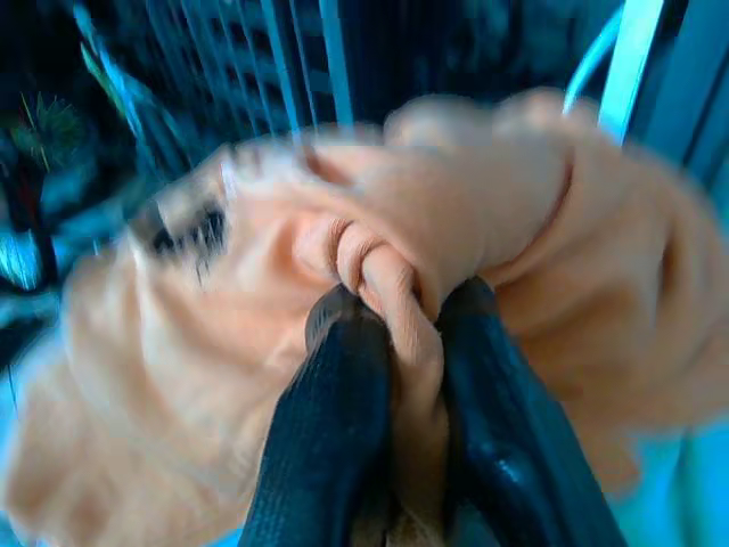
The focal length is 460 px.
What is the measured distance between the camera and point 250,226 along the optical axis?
11.7cm

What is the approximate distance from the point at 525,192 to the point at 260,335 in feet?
0.25

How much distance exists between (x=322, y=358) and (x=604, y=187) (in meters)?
0.08

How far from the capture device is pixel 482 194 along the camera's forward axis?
0.268ft

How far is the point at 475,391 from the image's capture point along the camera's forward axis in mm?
60

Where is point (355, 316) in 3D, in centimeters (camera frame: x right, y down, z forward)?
(-0.2, 0.7, 7.1)

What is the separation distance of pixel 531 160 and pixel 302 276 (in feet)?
0.18

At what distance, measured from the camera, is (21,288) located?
1058mm

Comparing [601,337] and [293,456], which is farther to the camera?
[601,337]

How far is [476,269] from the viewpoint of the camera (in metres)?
0.08

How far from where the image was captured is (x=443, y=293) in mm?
73

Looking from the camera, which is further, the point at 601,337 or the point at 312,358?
the point at 601,337

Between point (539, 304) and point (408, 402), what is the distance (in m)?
0.05

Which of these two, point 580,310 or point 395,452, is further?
point 580,310

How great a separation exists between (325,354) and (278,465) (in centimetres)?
1.6

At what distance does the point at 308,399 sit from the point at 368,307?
1.8 centimetres

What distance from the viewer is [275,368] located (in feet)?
0.40

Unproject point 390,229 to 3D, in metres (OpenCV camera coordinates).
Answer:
(0.004, -0.006, 0.072)

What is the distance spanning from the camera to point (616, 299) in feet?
0.34

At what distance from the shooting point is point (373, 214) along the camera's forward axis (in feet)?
0.24

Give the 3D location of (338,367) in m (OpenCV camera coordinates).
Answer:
(-0.004, 0.013, 0.063)
